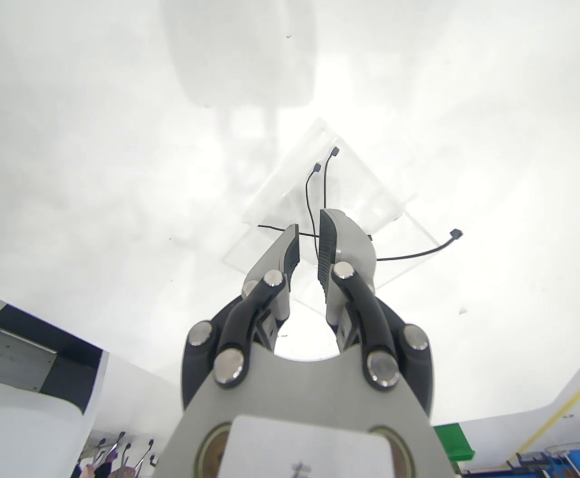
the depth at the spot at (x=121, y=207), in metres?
0.143 m.
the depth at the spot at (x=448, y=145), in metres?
0.129 m.
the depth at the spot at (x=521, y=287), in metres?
0.205 m.
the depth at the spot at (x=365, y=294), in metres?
0.078 m.
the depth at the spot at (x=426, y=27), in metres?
0.100 m.
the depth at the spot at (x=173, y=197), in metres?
0.140 m.
